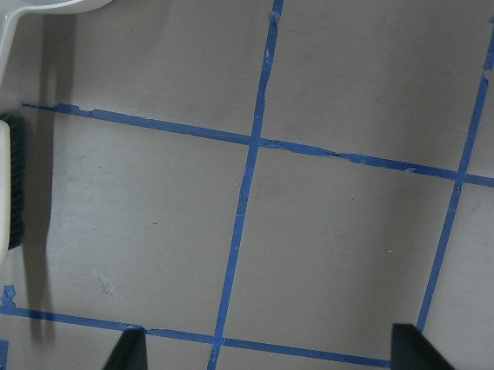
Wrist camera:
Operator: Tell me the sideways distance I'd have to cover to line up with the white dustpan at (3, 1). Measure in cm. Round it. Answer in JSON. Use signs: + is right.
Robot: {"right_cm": -23}
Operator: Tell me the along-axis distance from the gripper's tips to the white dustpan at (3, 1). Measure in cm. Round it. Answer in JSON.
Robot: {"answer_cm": 24}
